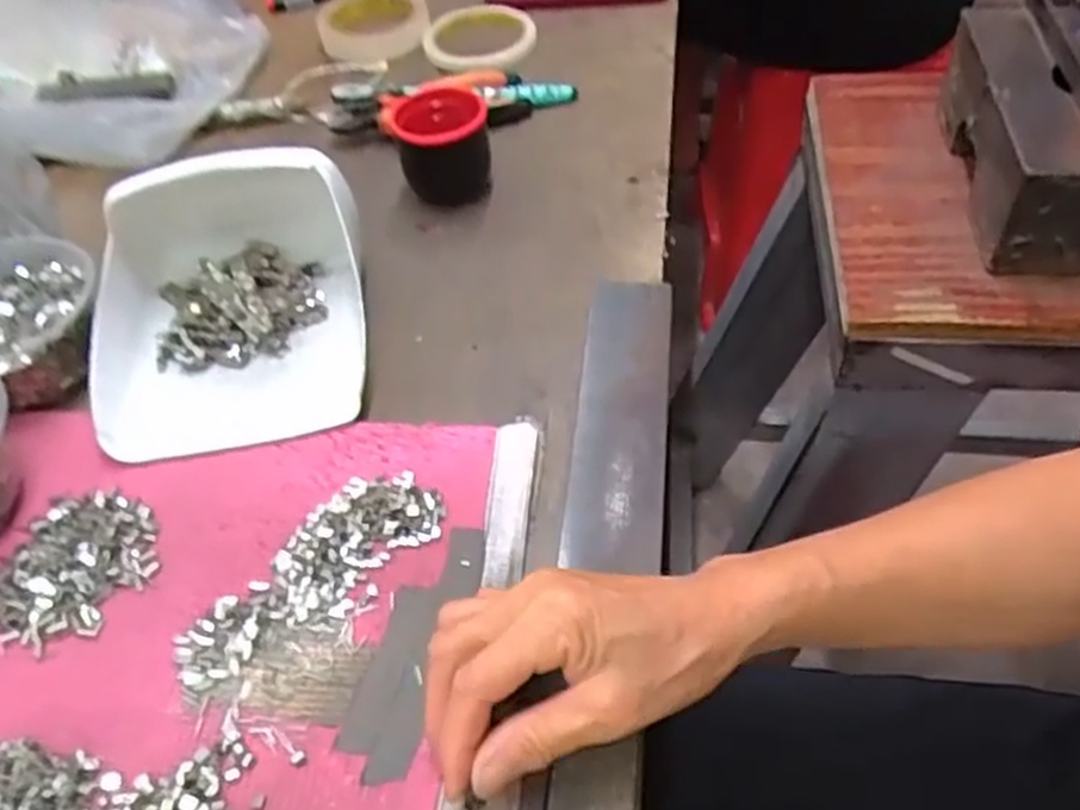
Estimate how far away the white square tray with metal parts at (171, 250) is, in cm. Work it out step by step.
Edge pixels: (228, 150), (226, 450)
Physical size ≈ 17.4 cm
Size in the image = √((228 - 226)² + (450 - 150)²) = 300 px
Focal length ≈ 890 px
Distance = focal length × physical size / size in the image = 890 × 17.4 / 300 = 51.6 cm
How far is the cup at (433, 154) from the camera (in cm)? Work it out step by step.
Edge pixels: (440, 87), (440, 206)
Physical size ≈ 8.3 cm
Size in the image = 206 - 87 = 119 px
Distance = focal length × physical size / size in the image = 890 × 8.3 / 119 = 62.1 cm
